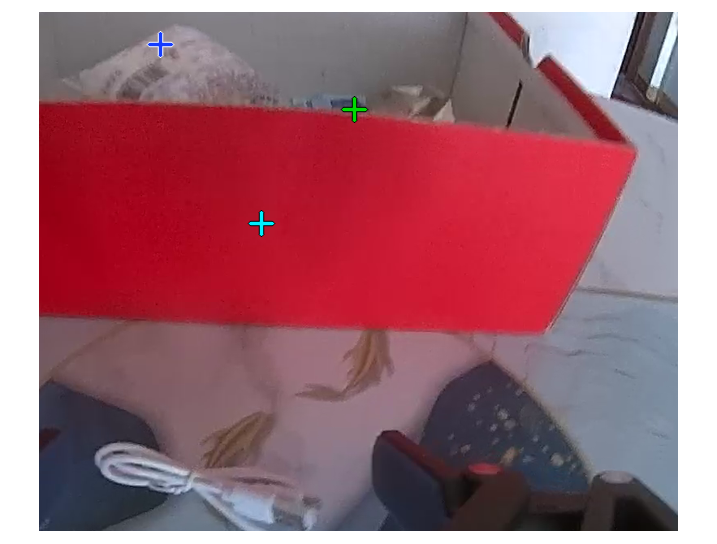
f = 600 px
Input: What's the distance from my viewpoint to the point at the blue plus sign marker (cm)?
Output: 26.3 cm.
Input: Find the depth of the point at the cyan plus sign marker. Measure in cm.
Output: 21.7 cm.
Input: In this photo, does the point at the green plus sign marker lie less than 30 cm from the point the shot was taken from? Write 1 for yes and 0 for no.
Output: 0
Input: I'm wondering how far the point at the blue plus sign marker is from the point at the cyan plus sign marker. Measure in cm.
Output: 11.7 cm.
